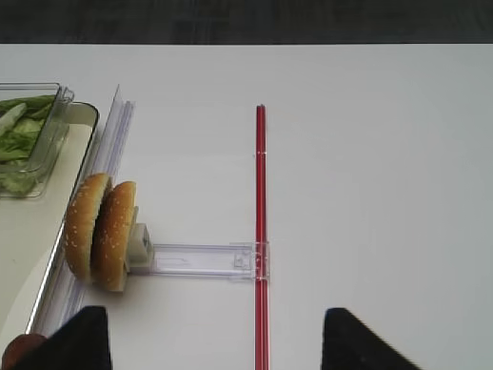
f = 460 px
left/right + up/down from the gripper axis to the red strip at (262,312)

Go 4.0 cm to the right and 14.8 cm down.

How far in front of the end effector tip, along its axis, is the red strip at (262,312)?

About 23.8 cm.

